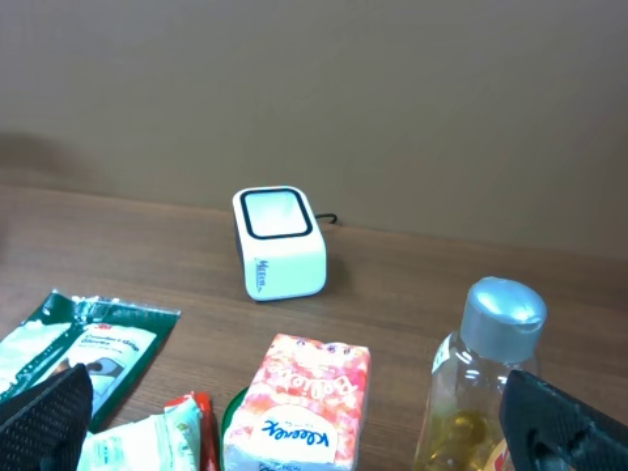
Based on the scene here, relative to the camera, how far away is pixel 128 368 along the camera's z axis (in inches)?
13.25

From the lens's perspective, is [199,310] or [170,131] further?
[170,131]

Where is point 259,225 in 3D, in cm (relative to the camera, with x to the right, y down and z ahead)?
(-6.0, -1.1, 46.1)

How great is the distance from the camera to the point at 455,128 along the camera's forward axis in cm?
55.6

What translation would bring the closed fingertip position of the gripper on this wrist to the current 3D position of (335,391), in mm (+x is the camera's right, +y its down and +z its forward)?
(14, 37, 100)

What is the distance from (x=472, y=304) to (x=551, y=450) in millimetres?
108

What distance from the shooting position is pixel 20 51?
636 mm

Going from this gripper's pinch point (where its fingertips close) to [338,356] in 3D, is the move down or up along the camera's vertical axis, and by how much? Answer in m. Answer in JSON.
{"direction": "down", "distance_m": 0.027}

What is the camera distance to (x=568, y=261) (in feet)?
1.869

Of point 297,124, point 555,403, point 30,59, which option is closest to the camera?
point 555,403

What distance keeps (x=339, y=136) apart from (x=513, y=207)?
0.837ft

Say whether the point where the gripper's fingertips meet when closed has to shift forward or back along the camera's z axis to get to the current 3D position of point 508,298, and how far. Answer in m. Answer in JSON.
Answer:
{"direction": "forward", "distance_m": 0.086}

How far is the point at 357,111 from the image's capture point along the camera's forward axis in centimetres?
57.2

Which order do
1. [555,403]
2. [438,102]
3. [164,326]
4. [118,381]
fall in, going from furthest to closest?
[438,102], [164,326], [118,381], [555,403]

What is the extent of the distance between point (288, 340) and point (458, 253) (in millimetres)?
409

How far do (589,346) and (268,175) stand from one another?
0.446 metres

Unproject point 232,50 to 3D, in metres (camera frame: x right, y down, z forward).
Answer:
(-0.112, -0.252, 0.571)

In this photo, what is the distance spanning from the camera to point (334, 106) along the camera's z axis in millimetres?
575

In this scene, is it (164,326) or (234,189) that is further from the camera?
(234,189)

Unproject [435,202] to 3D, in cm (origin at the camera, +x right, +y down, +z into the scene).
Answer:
(16.9, -4.7, 60.3)

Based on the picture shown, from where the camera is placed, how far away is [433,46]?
52.1cm

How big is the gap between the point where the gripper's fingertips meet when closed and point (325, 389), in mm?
107

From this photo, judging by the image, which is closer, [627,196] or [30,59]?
[627,196]

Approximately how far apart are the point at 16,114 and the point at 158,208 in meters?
0.298

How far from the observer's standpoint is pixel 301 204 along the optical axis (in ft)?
1.628

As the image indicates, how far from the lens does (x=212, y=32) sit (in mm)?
566

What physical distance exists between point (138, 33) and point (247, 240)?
371 millimetres
